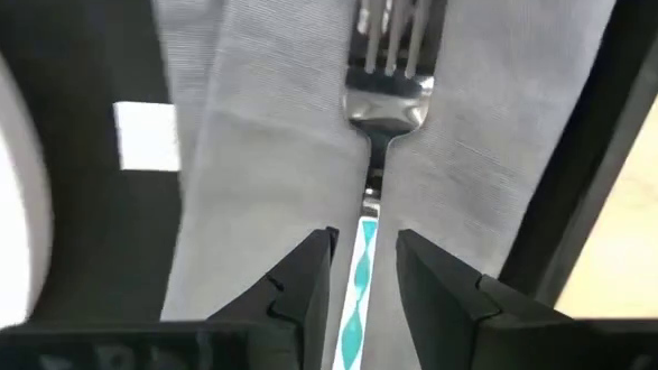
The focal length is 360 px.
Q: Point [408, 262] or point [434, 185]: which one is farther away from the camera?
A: point [434, 185]
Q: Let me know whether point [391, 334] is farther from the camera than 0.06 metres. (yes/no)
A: yes
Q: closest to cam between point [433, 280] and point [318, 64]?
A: point [433, 280]
